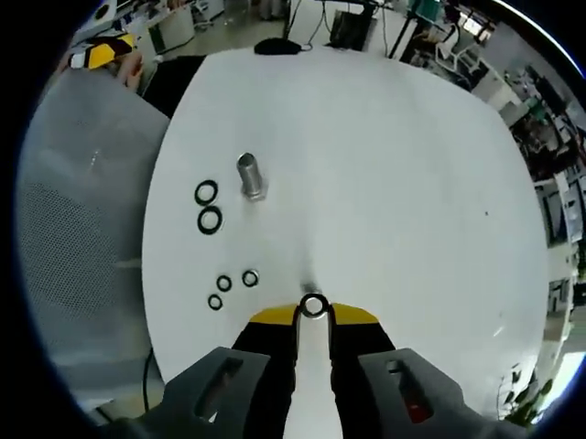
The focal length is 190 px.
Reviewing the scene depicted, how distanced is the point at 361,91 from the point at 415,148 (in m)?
0.15

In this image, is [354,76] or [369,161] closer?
[369,161]

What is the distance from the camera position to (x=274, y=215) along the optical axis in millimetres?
221

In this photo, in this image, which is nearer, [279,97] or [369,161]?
[369,161]

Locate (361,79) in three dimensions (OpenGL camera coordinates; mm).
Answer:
(116, 301, -324)

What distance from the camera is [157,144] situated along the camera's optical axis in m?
0.25

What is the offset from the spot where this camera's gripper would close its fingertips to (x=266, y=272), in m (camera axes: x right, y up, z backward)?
(-0.055, -0.001, -0.075)

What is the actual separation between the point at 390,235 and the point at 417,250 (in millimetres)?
48

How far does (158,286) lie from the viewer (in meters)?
0.18

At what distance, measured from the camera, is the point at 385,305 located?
0.20 m

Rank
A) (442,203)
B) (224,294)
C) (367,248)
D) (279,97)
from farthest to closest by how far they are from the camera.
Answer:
(279,97), (442,203), (367,248), (224,294)

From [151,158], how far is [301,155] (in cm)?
26.5

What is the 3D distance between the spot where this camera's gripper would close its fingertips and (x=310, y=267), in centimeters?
8.2

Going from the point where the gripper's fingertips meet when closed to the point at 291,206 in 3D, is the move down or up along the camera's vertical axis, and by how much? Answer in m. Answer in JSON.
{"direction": "up", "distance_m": 0.071}

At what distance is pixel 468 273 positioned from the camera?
22.7cm

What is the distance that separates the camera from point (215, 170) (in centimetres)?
23.1

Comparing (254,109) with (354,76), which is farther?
(354,76)

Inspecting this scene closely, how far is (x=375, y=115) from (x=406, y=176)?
4.92 inches

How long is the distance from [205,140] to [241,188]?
0.11 meters

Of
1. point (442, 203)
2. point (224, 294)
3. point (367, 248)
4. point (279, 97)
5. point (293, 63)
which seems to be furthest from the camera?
point (293, 63)

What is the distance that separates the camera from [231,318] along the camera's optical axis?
0.602ft

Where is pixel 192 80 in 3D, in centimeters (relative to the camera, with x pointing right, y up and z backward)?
(-25.3, 31.0, -29.0)

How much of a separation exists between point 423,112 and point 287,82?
0.29m

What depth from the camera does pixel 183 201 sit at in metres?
0.21

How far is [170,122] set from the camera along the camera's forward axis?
0.25 meters

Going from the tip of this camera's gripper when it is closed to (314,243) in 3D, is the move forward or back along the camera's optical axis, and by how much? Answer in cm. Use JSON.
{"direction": "forward", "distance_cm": 8.9}

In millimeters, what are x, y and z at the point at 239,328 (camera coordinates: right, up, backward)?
(-74, -120, -181)
